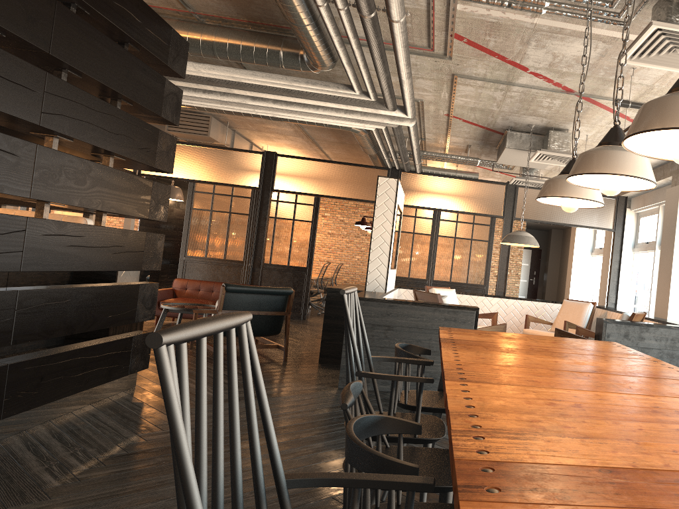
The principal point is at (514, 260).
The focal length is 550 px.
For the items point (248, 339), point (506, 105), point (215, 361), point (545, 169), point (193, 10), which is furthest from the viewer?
point (545, 169)

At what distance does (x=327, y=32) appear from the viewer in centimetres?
420

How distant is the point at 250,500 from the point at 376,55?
310 centimetres

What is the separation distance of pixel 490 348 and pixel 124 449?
2102mm

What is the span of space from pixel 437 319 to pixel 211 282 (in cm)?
478

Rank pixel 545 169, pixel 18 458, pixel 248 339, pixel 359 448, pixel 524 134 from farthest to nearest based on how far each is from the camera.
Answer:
pixel 545 169, pixel 524 134, pixel 18 458, pixel 359 448, pixel 248 339

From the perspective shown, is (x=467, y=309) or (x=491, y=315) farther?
(x=491, y=315)

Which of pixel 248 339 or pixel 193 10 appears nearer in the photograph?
pixel 248 339

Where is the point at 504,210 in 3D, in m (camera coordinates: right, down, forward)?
(-0.16, -0.84, 9.35)

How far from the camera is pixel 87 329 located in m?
3.51

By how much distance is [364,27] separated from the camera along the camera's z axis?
3.70 metres

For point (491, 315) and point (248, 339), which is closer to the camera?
point (248, 339)

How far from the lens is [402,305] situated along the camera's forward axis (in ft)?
16.4

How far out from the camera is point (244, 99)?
5850mm

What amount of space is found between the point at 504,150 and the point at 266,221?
408 centimetres

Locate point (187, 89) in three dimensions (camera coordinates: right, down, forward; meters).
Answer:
(-3.41, -1.79, 5.76)

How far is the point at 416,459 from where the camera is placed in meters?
1.96

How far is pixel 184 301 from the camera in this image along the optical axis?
7556mm

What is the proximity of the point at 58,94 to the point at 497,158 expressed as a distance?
19.1 ft

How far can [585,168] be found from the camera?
2.09m

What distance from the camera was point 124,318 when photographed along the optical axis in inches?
154

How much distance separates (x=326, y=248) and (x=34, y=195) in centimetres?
1083

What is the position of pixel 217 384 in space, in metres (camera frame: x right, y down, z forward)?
(-0.49, 0.20, 0.90)
